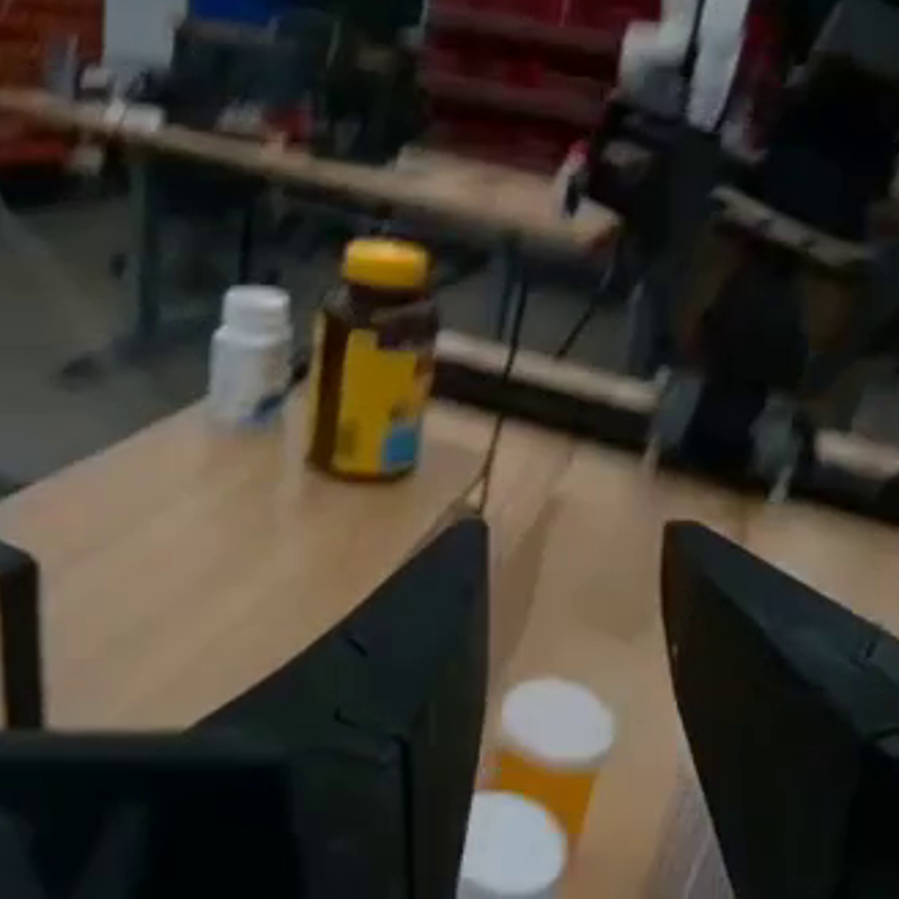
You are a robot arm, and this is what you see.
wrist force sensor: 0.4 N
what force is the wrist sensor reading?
The wrist force sensor reads 0.4 N.
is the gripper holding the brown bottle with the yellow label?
No, that bottle is standing on the table away from the gripper.
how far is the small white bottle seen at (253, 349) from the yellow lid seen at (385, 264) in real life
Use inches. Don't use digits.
five inches
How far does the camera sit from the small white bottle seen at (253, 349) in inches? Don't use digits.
twenty-two inches
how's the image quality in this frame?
Dim and rather blurry.
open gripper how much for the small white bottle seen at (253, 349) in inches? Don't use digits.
two inches
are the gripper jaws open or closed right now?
The gripper jaws are open.
